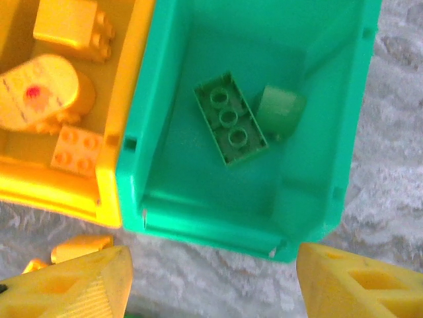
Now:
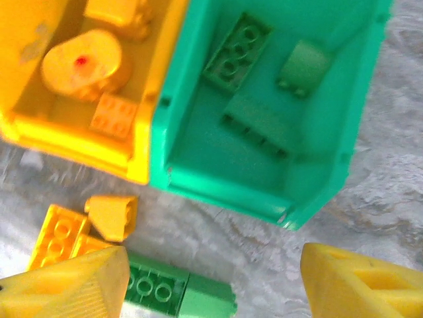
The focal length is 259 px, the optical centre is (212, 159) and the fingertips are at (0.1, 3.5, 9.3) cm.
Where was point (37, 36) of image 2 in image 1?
out of view
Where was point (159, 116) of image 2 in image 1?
[124, 161]
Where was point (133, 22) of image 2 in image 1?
[91, 43]
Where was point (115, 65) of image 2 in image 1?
[72, 95]
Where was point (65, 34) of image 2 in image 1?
[12, 59]
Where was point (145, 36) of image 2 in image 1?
[107, 58]
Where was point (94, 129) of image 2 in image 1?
[56, 167]
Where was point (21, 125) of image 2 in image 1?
out of view
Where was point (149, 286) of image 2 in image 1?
out of view
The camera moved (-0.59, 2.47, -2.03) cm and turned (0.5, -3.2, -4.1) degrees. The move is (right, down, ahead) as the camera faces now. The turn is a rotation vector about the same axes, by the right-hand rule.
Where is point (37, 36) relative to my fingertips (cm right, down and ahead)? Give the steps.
In image 1: out of view, so can't triangulate
Depth by eye ≈ 18.8 cm
Right of the camera ≈ -12.9 cm
Down from the camera ≈ -9.1 cm
Offset = (right, down, depth) - fingertips = (-12.9, -9.1, 18.8) - (0.1, 3.5, 9.3) = (-13.0, -12.6, 9.5) cm
Between the fingers? no
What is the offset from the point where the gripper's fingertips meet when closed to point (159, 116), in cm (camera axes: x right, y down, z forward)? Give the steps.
In image 1: (124, 161)
Lens distortion: small
Without the rotation = (124, 161) rotated by (-0.5, 3.2, 4.1) degrees = (140, 158)
Shift in y = 158 - 116 = 42 px
Pixels from centre = 158 - 159 = -1 px
Depth = (focal length * move down - pixels from centre * move ahead) / shift = (259 * 2.47 - (-1) * (-2.03)) / 42 = (639.73 - 2.03) / 42 = 637.7 / 42 = 15.2 cm
Right of the camera = (x - centre x) * depth / focal length = (159 - 212) * 15.2 / 259 = -3.1 cm
Down from the camera = (y - centre y) * depth / focal length = (116 - 159) * 15.2 / 259 = -2.5 cm
Offset = (right, down, depth) - fingertips = (-3.1, -2.5, 15.2) - (0.1, 3.5, 9.3) = (-3.2, -6.0, 5.9) cm
Between the fingers? no
